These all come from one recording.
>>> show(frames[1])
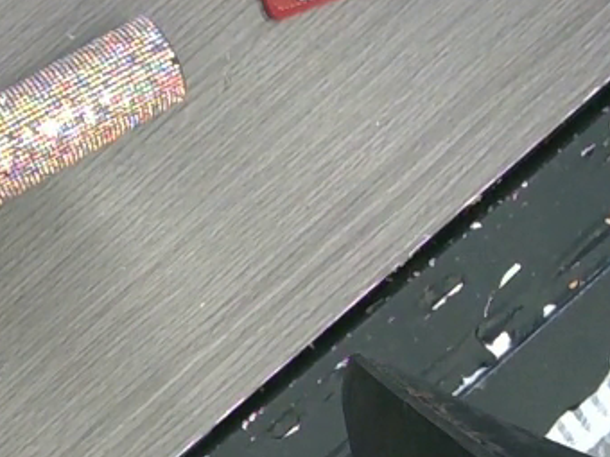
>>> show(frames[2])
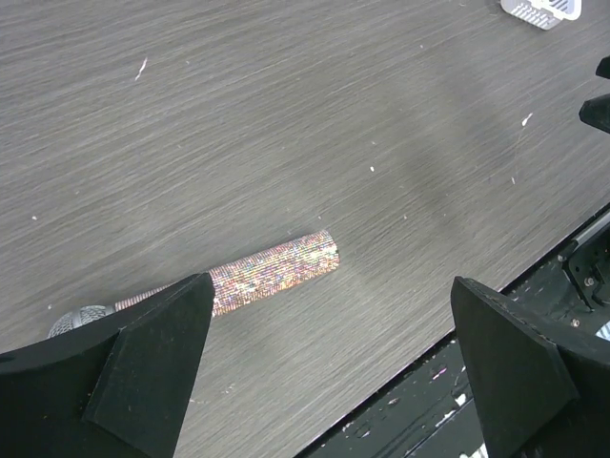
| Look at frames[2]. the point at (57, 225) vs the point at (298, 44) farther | The point at (298, 44) |
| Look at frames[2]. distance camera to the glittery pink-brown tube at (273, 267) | 34.8 cm |
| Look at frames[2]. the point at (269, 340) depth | 37.5 cm |
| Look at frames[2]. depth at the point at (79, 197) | 35.8 cm |
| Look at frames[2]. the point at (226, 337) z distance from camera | 36.7 cm |
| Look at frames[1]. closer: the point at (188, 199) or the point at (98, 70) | The point at (98, 70) |
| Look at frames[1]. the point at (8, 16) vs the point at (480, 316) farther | The point at (480, 316) |
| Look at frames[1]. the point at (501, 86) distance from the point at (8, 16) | 22.8 cm |
